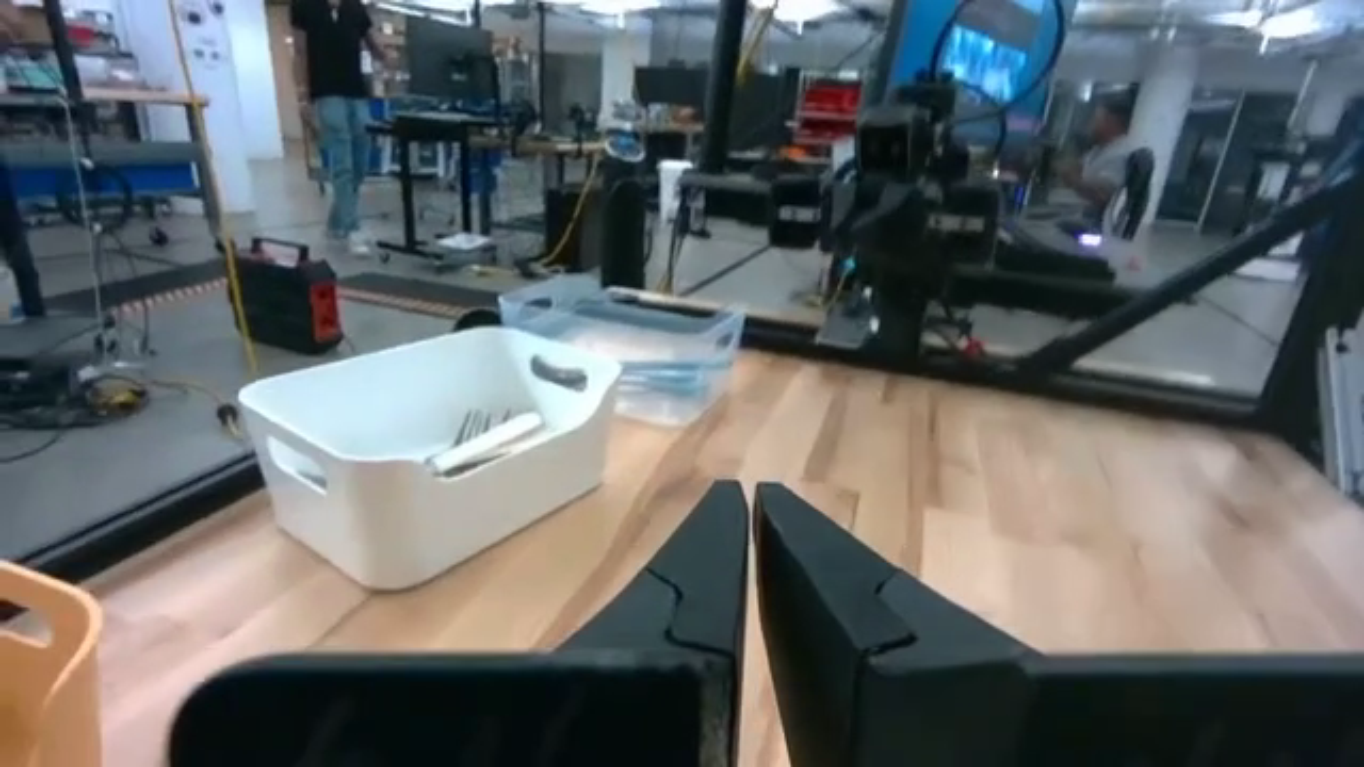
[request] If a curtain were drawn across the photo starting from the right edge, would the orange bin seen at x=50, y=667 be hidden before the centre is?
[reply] no
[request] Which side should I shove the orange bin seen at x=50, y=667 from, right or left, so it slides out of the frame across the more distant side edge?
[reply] left
